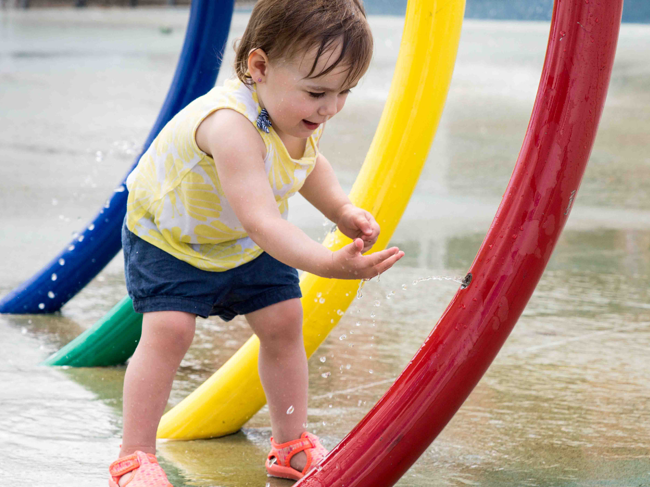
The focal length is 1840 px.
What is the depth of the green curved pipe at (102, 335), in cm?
512.5
